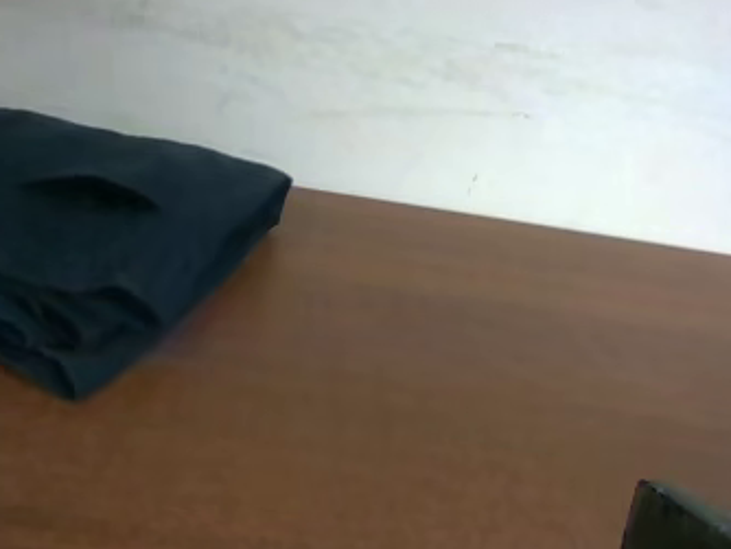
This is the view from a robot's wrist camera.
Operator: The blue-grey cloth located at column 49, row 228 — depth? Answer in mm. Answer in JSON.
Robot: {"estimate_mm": 428}
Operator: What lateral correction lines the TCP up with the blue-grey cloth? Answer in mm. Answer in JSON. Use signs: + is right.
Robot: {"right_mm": -144}
